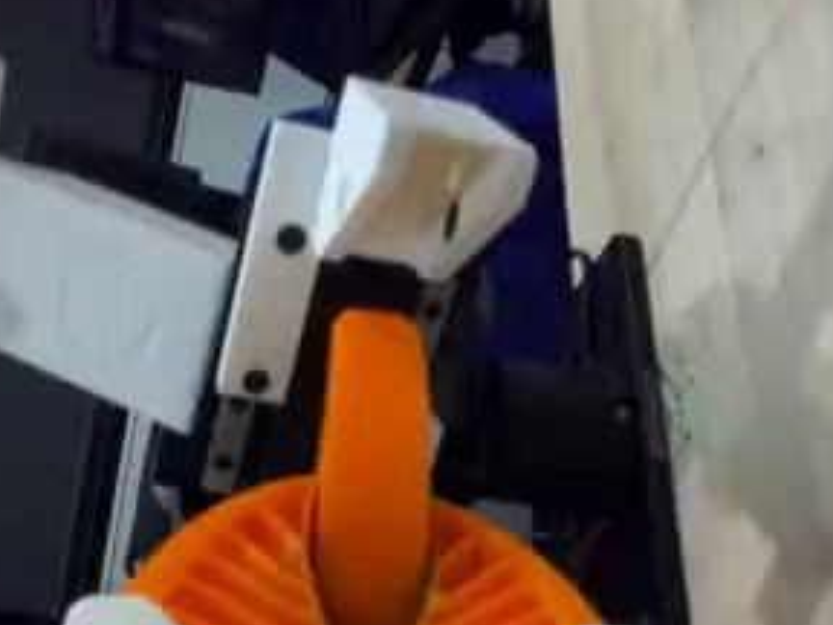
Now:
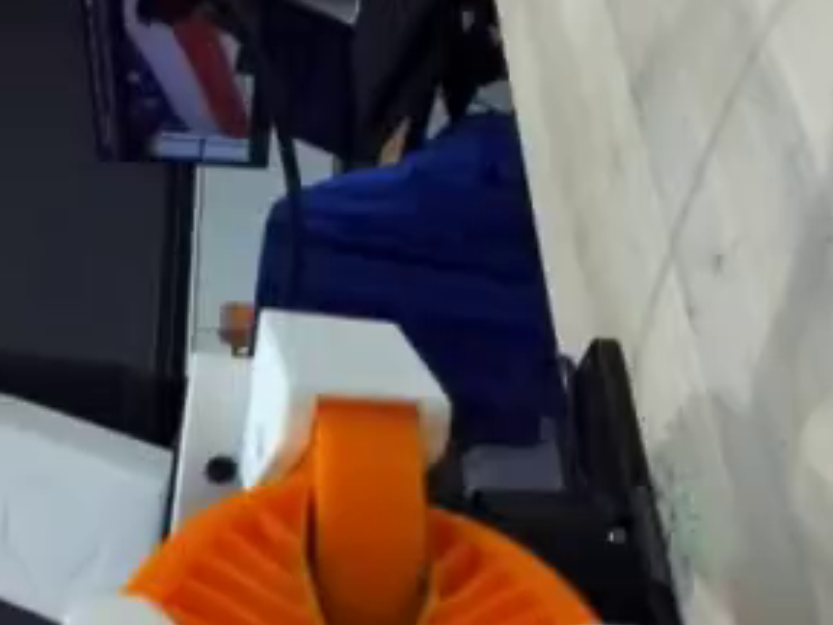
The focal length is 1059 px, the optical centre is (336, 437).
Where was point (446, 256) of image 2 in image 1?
hidden
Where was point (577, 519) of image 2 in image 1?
[585, 400]
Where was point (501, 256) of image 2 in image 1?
hidden
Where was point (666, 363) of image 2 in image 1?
[690, 254]
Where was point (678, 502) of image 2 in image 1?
[684, 385]
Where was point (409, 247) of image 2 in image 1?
hidden
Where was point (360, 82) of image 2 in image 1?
[377, 4]
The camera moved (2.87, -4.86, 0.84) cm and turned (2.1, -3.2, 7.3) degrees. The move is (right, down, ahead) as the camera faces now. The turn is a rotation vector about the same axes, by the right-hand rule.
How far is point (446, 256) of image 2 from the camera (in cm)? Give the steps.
Same point in image 1: hidden, so can't triangulate
Depth by eye ≈ 151.8 cm
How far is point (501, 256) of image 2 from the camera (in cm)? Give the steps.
Same point in image 1: hidden, so can't triangulate
Depth by eye ≈ 151.8 cm
